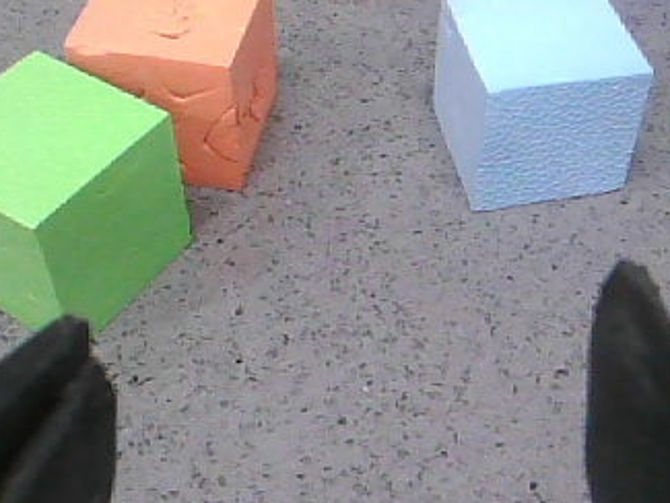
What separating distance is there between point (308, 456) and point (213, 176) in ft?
0.391

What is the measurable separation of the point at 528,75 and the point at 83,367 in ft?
0.854

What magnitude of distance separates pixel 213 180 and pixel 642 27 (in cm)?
21.1

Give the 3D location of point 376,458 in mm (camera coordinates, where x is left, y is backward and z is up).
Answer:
(-13, -312, -62)

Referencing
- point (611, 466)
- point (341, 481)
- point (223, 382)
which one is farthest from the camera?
point (223, 382)

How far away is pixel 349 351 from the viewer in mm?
337

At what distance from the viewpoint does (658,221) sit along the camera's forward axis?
372 mm

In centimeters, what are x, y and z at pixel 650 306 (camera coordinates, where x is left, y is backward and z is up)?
(-3.3, -10.6, -0.6)

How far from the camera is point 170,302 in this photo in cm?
35.3

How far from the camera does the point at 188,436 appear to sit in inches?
12.56

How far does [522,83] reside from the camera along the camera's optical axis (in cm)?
33.4

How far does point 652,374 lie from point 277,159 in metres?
0.305

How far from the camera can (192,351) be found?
339mm

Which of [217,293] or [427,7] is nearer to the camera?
[217,293]

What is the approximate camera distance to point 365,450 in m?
0.314

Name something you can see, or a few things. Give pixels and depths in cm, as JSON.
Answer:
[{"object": "green cube", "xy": [50, 184], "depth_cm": 30.4}]

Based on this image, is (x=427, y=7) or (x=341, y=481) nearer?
(x=341, y=481)

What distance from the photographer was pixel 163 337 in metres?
0.343
